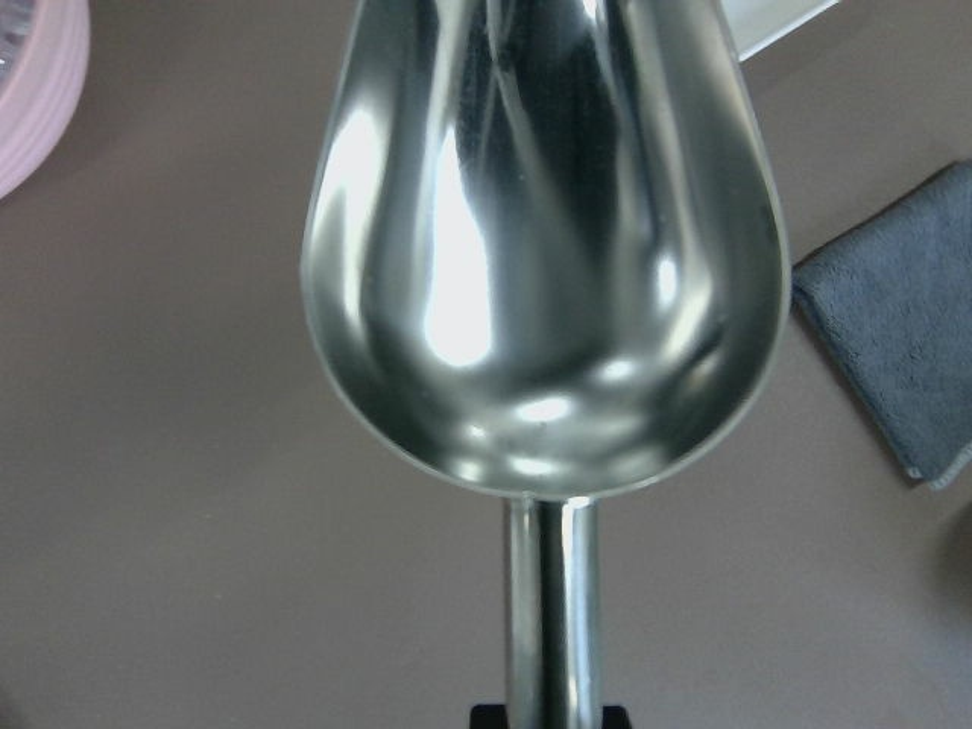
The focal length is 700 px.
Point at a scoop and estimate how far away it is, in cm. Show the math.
Pixel: (544, 266)
Endpoints: (325, 364), (769, 364)
Size in the image = 769 - 325 = 444 px
Physical size ≈ 8.6 cm
Depth = focal length · physical size / size in the image = 700 · 8.6 / 444 = 13.6 cm
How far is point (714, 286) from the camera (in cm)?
13.3
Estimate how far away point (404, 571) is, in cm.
31.8
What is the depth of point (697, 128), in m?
0.154
